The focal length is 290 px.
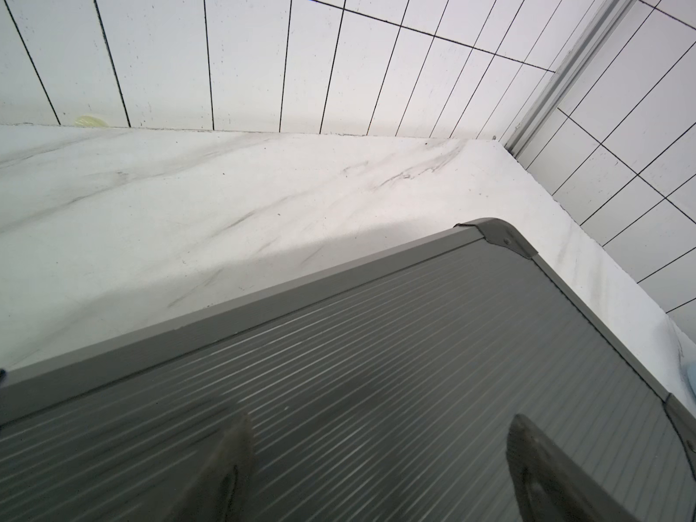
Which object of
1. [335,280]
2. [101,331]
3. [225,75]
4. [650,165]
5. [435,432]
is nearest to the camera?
[435,432]

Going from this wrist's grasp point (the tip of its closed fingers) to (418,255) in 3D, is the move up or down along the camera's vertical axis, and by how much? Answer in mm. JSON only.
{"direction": "up", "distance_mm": 54}

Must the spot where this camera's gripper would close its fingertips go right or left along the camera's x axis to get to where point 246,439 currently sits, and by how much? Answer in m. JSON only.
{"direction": "left", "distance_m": 0.039}

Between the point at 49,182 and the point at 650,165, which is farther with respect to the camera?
the point at 650,165

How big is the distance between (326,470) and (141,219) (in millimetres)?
240

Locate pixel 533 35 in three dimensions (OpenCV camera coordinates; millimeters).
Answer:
(294, -333, 442)

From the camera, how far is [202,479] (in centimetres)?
7.5

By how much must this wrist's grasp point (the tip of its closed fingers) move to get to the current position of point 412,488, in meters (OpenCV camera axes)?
(0.015, 0.021, 0.002)

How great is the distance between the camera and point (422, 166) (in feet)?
1.406

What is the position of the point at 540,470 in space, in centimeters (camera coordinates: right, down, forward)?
(4.5, 4.6, 6.6)

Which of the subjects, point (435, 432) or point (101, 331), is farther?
point (101, 331)

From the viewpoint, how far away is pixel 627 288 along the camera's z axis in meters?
0.405

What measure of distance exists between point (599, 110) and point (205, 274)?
66.0 cm

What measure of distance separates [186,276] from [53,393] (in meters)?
0.147

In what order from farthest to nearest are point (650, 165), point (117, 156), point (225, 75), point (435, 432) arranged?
point (650, 165), point (225, 75), point (117, 156), point (435, 432)

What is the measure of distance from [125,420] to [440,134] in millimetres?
536

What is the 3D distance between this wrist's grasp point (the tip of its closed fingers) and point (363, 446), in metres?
0.009

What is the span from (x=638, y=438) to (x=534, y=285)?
0.286ft

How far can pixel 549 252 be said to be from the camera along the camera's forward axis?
39.7 centimetres

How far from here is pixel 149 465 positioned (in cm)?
8.3

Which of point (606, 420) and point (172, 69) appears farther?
point (172, 69)

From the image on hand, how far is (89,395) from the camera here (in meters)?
0.091

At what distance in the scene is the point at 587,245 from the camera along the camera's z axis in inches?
17.39

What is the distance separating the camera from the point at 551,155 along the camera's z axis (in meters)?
0.560

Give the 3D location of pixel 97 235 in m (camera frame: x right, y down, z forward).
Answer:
(-0.184, -0.017, 0.229)

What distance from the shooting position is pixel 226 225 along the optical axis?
0.878ft

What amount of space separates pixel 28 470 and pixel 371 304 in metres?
0.111
